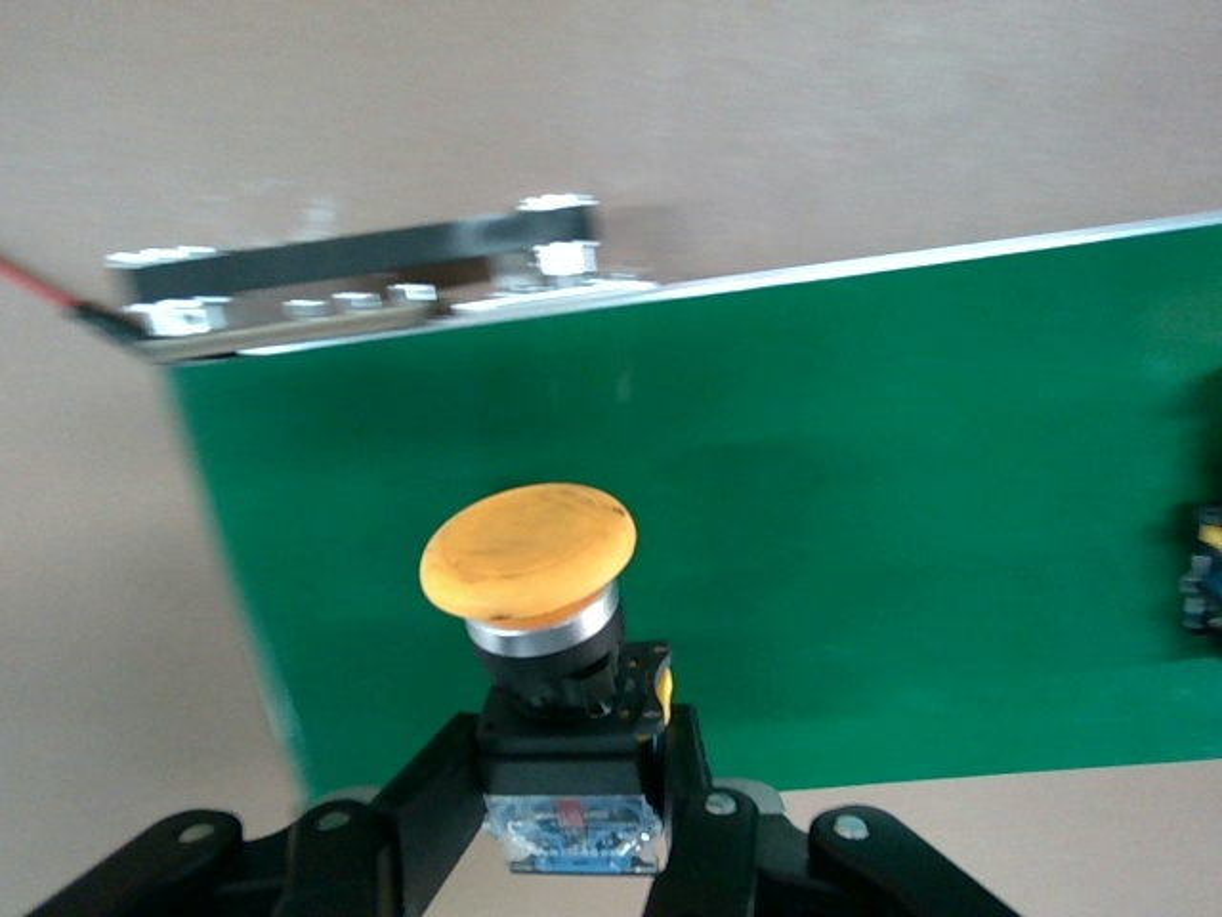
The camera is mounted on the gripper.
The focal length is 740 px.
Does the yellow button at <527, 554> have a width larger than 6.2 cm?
No.
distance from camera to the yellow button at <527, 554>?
12.8 cm.
